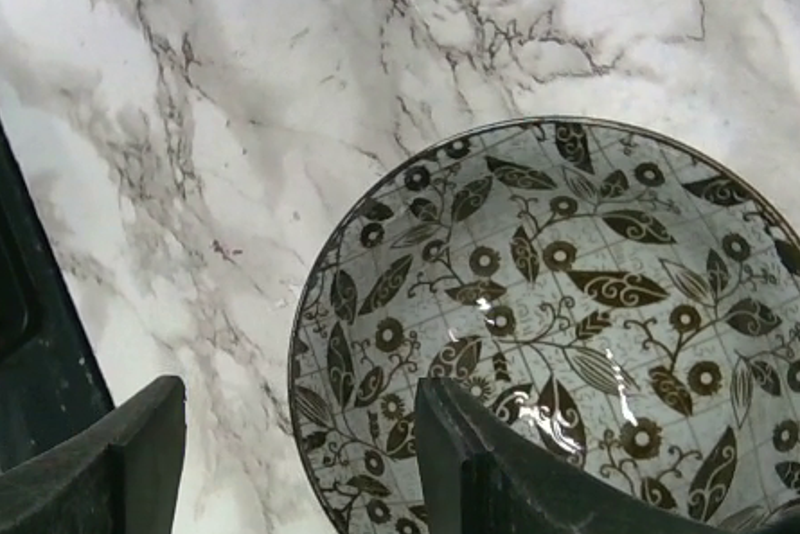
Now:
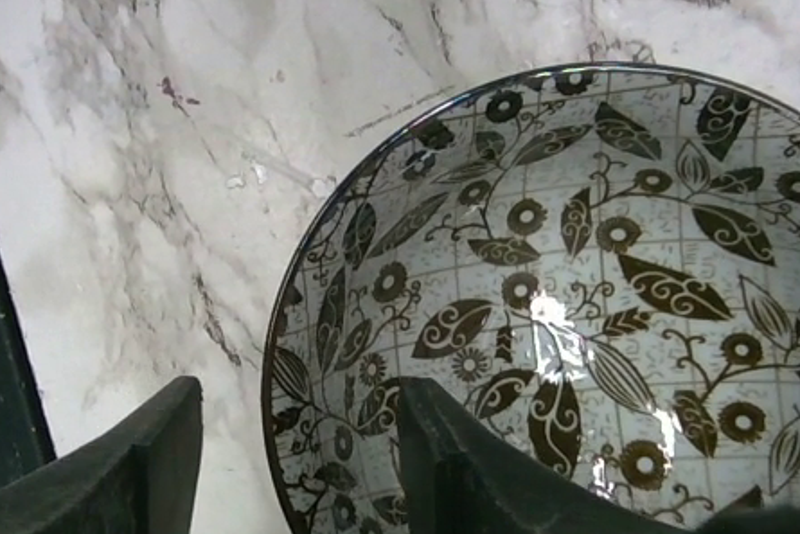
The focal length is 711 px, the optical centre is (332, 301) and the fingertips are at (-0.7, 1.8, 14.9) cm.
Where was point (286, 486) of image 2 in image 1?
[323, 490]
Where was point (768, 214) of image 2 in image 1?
[647, 203]
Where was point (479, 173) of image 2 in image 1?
[428, 234]
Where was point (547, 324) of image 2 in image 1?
[531, 342]
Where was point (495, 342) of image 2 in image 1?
[492, 368]
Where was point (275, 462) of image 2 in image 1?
[312, 473]
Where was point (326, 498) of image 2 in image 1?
[360, 500]
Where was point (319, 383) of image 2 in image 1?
[340, 415]
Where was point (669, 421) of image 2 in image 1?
[651, 396]
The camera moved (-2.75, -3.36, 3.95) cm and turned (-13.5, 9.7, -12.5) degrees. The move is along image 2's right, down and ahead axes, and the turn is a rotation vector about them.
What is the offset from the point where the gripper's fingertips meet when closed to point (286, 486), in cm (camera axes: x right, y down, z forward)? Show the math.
In image 1: (323, 490)
Lens distortion: small
Without the rotation = (323, 490) rotated by (13.5, -9.7, 12.5) degrees = (181, 302)
Shift in y = 302 - 486 = -184 px
Pixels from centre = 302 - 301 = 1 px
Depth = (focal length · move down - pixels from centre · move ahead) / shift = (711 · (-3.36) - 1 · 3.95) / (-184) = (-2388.96 - 3.95) / (-184) = -2392.91 / (-184) = 13.0 cm
Right of the camera = (x - centre x) · depth / focal length = (286 - 332) · 13.0 / 711 = -0.8 cm
Down from the camera = (y - centre y) · depth / focal length = (486 - 301) · 13.0 / 711 = 3.4 cm
Offset = (right, down, depth) - fingertips = (-0.8, 3.4, 13.0) - (-0.7, 1.8, 14.9) = (-0.1, 1.6, -1.9) cm
Between the fingers? yes
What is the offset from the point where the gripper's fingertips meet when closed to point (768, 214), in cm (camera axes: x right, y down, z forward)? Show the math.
In image 1: (647, 203)
Lens distortion: small
Without the rotation = (647, 203) rotated by (13.5, -9.7, 12.5) degrees = (555, 95)
Shift in x = 555 - 768 = -213 px
Pixels from centre = 555 - 332 = 223 px
Depth = (focal length · move right - pixels from centre · move ahead) / shift = (711 · (-2.75) - 223 · 3.95) / (-213) = (-1955.25 - 880.85) / (-213) = -2836.1 / (-213) = 13.3 cm
Right of the camera = (x - centre x) · depth / focal length = (768 - 332) · 13.3 / 711 = 8.2 cm
Down from the camera = (y - centre y) · depth / focal length = (214 - 301) · 13.3 / 711 = -1.6 cm
Offset = (right, down, depth) - fingertips = (8.2, -1.6, 13.3) - (-0.7, 1.8, 14.9) = (8.9, -3.4, -1.6) cm
Between the fingers? no
